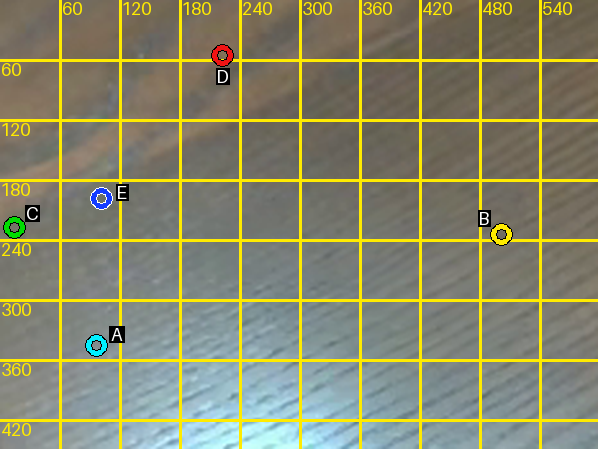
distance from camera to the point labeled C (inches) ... 10.9
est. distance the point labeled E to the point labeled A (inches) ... 1.9
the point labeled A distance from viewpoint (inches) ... 11.0
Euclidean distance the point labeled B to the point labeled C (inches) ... 6.2
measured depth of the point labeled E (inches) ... 10.8
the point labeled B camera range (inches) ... 10.5
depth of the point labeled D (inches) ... 10.4
